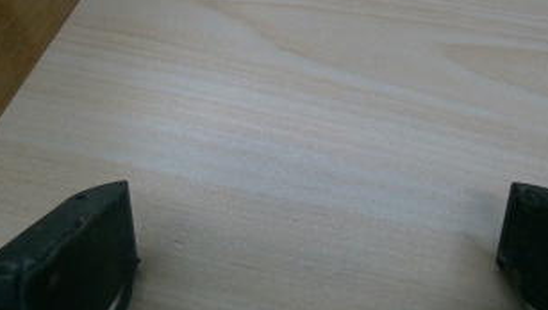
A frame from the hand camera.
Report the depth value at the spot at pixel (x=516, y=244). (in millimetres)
Around 79 mm.
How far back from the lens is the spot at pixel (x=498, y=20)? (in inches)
Around 5 in.
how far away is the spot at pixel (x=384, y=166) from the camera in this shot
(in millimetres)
Around 111 mm.
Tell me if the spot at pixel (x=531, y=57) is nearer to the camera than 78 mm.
No.
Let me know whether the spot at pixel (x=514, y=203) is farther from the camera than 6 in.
No.
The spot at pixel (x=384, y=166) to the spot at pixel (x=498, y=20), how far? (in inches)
Around 3 in.
